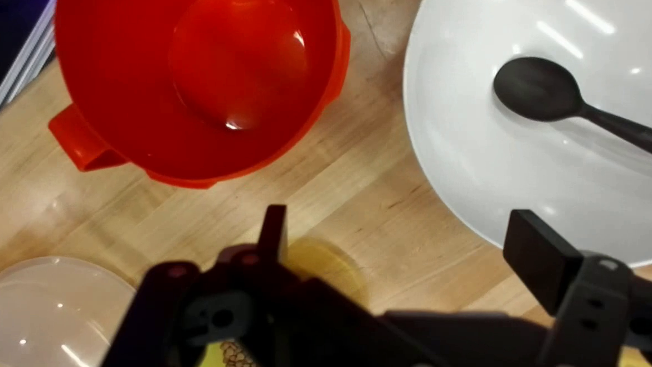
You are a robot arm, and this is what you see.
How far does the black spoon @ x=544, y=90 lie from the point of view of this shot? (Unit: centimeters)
23.4 centimeters, roughly.
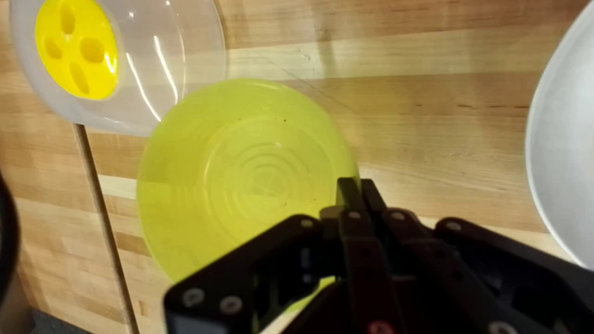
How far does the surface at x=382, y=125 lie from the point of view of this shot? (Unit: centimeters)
25.0 centimeters, roughly.
